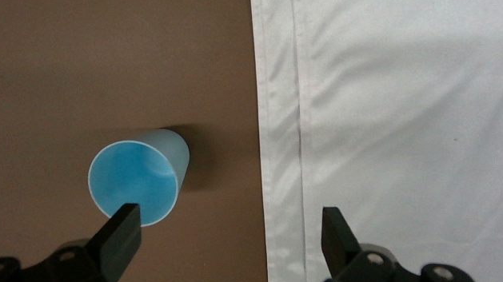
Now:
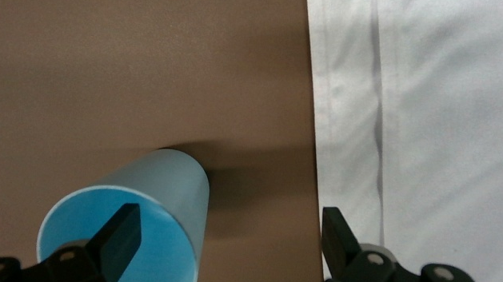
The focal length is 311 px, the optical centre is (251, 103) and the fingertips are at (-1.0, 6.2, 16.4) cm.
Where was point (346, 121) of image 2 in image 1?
[278, 114]
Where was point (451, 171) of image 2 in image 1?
[345, 148]
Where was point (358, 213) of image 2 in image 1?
[286, 176]
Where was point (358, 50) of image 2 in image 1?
[285, 69]
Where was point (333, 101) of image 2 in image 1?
[269, 101]
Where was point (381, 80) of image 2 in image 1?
[298, 88]
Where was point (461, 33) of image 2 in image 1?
[348, 61]
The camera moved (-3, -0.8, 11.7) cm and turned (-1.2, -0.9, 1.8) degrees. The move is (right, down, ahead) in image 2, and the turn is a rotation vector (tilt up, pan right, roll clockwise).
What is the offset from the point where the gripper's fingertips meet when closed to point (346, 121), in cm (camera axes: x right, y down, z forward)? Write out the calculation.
Same point in image 1: (278, 114)
Lens distortion: small
Corrected for the turn = (278, 114) rotated by (1.2, 0.9, -1.8) degrees = (283, 107)
Shift in x = 283 − 346 = -63 px
Pixels from centre = 283 − 251 = 32 px
Depth = (focal length × move right − pixels from centre × move ahead) ÷ shift = (311 × (-3) − 32 × 11.7) ÷ (-63) = (-933 − 374.4) ÷ (-63) = -1307.4 ÷ (-63) = 20.8 cm
Right of the camera = (x − centre x) × depth ÷ focal length = (346 − 251) × 20.8 ÷ 311 = 6.4 cm
Down from the camera = (y − centre y) × depth ÷ focal length = (121 − 103) × 20.8 ÷ 311 = 1.2 cm
Offset = (right, down, depth) − fingertips = (6.4, 1.2, 20.8) − (-1.0, 6.2, 16.4) = (7.4, -5.0, 4.4) cm
Between the fingers? no
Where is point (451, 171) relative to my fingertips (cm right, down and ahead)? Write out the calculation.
Same point in image 1: (345, 148)
Lens distortion: small
Corrected for the turn = (345, 148) rotated by (1.2, 0.9, -1.8) degrees = (351, 139)
Shift in x = 351 − 451 = -100 px
Pixels from centre = 351 − 251 = 100 px
Depth = (focal length × move right − pixels from centre × move ahead) ÷ shift = (311 × (-3) − 100 × 11.7) ÷ (-100) = (-933 − 1170) ÷ (-100) = -2103 ÷ (-100) = 21.0 cm
Right of the camera ≈ 13.7 cm
Down from the camera ≈ 4.7 cm
Offset = (right, down, depth) − fingertips = (13.7, 4.7, 21.0) − (-1.0, 6.2, 16.4) = (14.7, -1.5, 4.6) cm
Between the fingers? no
